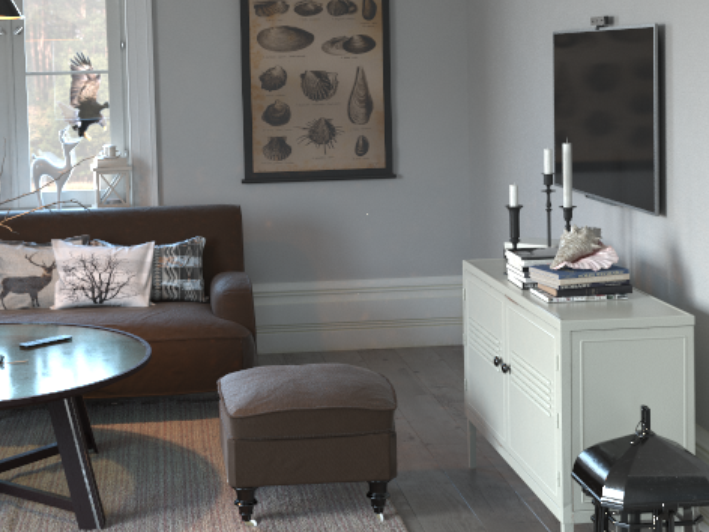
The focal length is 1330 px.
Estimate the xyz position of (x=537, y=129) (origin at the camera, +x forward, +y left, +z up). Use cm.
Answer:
(566, -77, 58)

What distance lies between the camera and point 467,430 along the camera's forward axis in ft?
16.2

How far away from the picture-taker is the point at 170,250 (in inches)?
234

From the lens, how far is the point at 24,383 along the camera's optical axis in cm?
423

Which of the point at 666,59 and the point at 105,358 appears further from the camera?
the point at 105,358

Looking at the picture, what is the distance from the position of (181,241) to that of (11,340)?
136 centimetres

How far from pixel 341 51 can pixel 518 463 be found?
9.86ft

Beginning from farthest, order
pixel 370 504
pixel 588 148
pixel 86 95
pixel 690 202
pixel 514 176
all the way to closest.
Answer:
pixel 86 95
pixel 514 176
pixel 588 148
pixel 370 504
pixel 690 202

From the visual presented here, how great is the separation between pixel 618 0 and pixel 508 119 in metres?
1.51

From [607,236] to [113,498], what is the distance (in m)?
1.98

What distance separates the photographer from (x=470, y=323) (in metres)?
4.78

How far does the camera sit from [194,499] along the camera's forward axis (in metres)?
4.59

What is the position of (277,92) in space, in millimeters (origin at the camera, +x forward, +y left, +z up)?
(6647, 388, 871)

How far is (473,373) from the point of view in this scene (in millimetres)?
4772

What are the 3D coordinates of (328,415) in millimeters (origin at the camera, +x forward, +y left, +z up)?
(4255, 85, -468)

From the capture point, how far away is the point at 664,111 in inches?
168

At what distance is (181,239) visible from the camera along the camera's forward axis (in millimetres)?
6099

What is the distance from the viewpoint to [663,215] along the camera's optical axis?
14.2 ft

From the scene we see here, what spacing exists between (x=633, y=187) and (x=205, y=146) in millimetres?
2780

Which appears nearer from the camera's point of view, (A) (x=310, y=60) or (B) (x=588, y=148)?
(B) (x=588, y=148)

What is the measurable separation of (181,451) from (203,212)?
139 centimetres

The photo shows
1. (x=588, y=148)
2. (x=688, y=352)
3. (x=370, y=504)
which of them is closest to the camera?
(x=688, y=352)

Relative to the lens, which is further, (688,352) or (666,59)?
(666,59)
